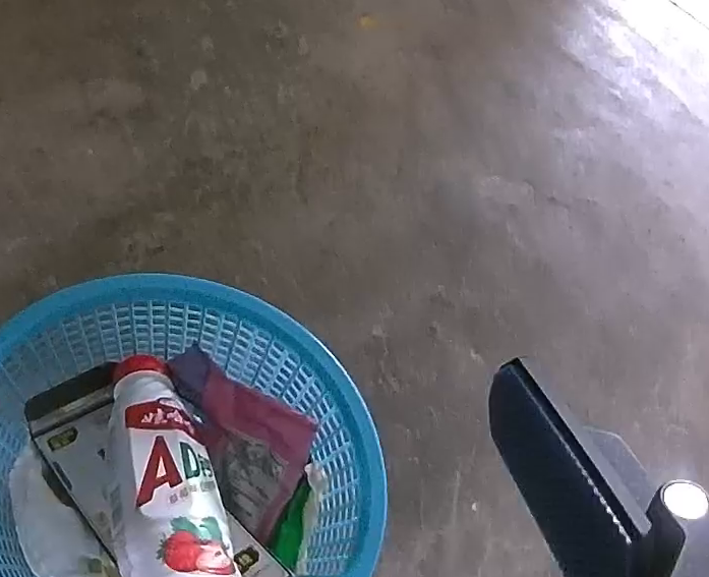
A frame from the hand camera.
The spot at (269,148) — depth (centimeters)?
Roughly 73.6 centimeters
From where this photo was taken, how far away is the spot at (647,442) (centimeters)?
Roughly 65.3 centimeters
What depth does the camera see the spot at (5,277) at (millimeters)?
Roughly 566 millimeters
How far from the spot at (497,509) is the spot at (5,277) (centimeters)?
Roughly 54.2 centimeters
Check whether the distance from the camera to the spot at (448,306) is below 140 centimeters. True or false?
True
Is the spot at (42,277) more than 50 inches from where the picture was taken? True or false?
False
